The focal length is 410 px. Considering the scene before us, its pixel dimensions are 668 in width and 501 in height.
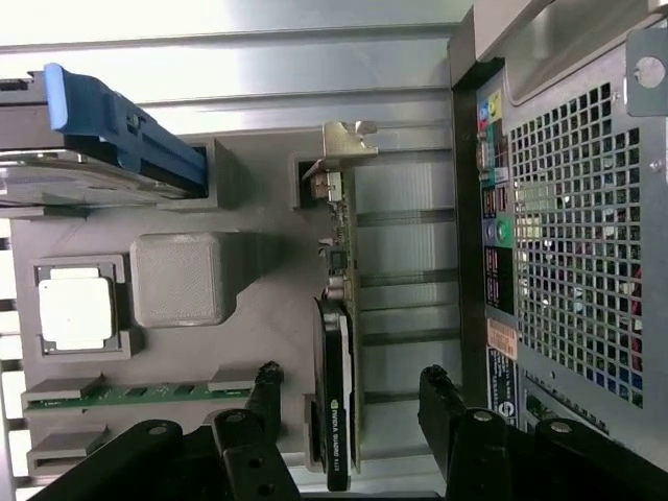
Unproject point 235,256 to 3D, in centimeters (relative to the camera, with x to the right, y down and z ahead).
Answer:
(-3.7, 0.0, 15.5)

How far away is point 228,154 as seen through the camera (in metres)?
0.250

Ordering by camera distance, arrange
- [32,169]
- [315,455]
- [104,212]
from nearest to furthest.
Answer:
[32,169] → [315,455] → [104,212]

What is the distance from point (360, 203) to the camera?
27.0 cm

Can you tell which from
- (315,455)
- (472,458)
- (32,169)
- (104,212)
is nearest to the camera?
(472,458)

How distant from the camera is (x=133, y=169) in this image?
0.465 ft

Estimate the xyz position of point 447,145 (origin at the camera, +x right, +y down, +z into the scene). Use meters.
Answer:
(0.075, -0.072, 0.269)

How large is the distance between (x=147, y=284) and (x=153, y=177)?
0.057 meters

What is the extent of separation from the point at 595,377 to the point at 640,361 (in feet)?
0.084

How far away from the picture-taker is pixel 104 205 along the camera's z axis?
244 millimetres

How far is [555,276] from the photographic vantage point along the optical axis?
180 millimetres

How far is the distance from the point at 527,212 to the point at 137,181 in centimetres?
17.7

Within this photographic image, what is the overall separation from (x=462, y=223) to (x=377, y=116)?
0.089 meters

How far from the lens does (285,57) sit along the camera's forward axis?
0.263 meters

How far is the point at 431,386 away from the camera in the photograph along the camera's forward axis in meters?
0.132

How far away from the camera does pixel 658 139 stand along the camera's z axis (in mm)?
121

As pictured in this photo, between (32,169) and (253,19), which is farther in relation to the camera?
(253,19)

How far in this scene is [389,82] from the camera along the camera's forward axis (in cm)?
26.6

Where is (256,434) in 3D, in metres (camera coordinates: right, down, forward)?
(-0.018, 0.041, 0.093)

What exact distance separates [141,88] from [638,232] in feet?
0.907

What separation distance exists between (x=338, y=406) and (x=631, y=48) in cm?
17.3

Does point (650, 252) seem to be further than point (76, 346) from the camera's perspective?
No

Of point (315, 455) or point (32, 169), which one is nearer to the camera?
point (32, 169)
